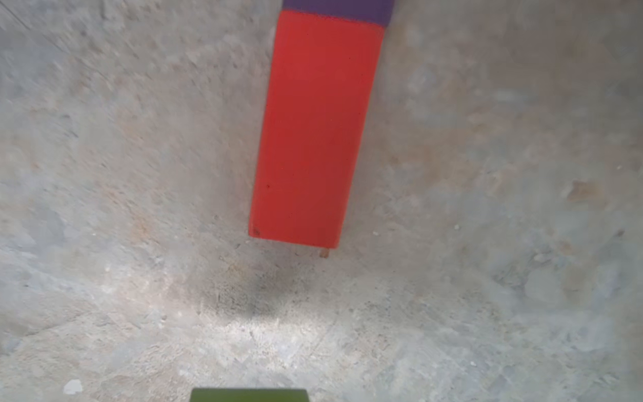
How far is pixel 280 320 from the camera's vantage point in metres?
0.13

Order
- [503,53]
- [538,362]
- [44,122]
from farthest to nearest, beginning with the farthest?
[538,362]
[503,53]
[44,122]

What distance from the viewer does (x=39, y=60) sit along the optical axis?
0.10 m

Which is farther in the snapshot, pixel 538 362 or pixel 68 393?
pixel 538 362

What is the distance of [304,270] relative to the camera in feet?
0.43

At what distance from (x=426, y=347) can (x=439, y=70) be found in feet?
0.31

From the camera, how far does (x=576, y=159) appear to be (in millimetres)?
141

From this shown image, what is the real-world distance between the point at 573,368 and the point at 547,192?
0.229 ft

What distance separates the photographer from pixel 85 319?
119mm

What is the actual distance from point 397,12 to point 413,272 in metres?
0.08

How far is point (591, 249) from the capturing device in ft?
0.49

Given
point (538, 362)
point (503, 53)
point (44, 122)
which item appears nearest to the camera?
point (44, 122)

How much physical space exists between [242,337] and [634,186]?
0.15 meters

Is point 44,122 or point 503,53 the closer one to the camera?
point 44,122

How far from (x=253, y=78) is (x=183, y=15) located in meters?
0.03

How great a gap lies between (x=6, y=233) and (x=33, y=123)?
0.135 feet

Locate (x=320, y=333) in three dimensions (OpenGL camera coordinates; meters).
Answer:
(-0.002, -0.049, -0.137)

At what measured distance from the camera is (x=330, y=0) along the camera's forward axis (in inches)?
4.02

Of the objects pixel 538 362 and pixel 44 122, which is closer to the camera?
pixel 44 122

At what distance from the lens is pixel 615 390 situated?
162 millimetres

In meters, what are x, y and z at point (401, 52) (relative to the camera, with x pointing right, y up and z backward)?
(0.024, 0.044, -0.125)

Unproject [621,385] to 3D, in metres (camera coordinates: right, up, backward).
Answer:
(0.117, -0.070, -0.161)

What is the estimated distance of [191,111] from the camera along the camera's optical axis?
0.378 feet
